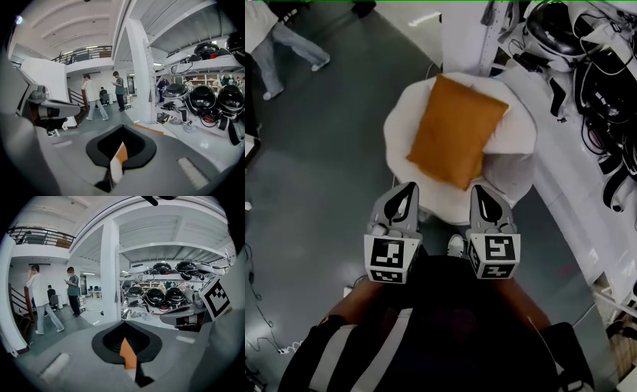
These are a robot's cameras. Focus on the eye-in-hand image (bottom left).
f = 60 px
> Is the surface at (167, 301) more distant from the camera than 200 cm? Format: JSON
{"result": false}
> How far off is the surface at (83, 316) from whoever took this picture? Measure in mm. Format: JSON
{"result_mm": 2193}
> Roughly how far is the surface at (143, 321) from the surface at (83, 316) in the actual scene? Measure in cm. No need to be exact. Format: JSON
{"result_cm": 253}
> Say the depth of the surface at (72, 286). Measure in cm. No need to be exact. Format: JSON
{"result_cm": 154}
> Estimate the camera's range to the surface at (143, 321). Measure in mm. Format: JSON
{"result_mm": 1019}
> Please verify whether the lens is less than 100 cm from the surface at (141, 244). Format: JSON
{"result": false}
